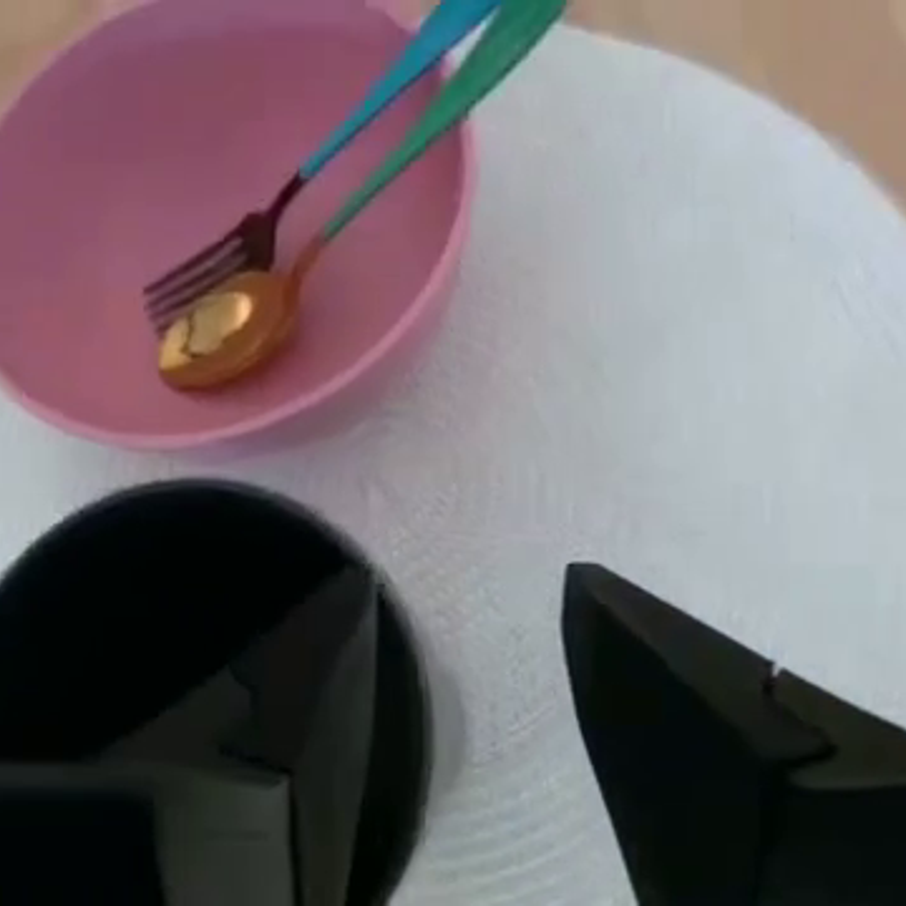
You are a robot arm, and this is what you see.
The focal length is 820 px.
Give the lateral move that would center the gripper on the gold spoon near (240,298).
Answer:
left 5.8 centimeters
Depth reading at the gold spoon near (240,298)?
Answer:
~26.0 centimeters
